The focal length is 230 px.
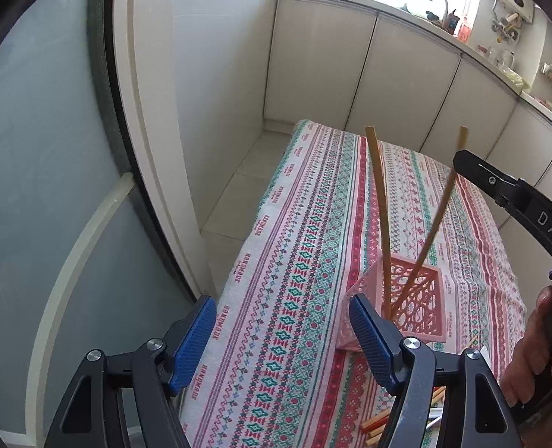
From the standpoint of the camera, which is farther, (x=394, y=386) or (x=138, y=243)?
(x=138, y=243)

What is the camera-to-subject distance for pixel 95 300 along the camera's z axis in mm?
162

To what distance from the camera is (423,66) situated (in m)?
0.649

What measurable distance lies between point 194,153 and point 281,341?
0.484 meters

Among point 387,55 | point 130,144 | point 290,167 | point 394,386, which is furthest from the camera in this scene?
point 387,55

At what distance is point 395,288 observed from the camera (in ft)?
0.726

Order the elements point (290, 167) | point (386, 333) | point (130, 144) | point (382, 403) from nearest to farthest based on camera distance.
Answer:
point (386, 333)
point (130, 144)
point (382, 403)
point (290, 167)

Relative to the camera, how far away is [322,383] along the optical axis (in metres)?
0.197

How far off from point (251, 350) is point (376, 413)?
0.164m

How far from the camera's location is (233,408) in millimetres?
171

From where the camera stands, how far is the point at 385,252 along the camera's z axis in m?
0.176

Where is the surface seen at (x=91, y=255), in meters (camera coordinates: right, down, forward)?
(-0.162, 0.024, 0.153)

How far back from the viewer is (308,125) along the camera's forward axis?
0.551 m

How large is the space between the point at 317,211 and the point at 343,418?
0.956 ft

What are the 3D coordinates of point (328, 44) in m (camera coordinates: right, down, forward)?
(0.207, -0.752, 0.721)

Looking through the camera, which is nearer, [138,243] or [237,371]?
[237,371]

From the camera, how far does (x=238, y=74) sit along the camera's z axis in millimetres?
617

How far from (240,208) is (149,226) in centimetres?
55.2

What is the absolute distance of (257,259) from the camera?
0.284 meters

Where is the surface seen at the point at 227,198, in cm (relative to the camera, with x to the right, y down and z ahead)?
(-17.3, -9.4, 81.1)

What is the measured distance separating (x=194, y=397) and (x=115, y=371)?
171 mm

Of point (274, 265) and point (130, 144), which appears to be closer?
point (130, 144)

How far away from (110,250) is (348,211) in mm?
338
